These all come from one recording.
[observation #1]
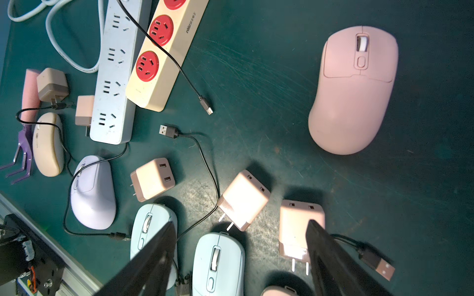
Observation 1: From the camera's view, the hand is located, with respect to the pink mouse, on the left.
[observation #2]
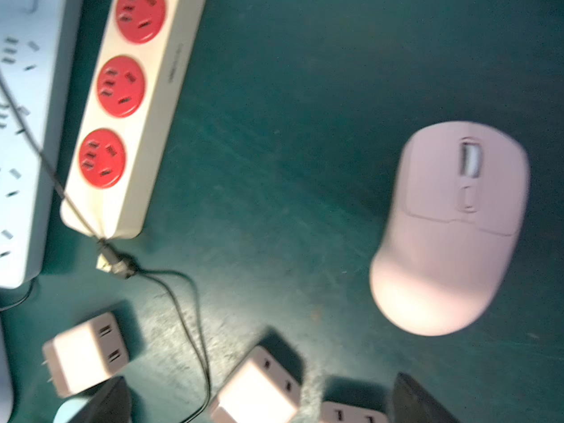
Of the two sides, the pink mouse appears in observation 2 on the right.
